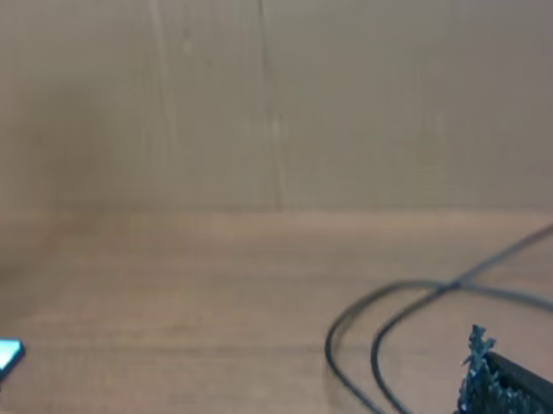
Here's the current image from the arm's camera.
<question>I need to know whether the phone at <3, 351> is less than 100 centimetres from the hand's fingertips. (yes/no)</question>
<answer>Yes</answer>
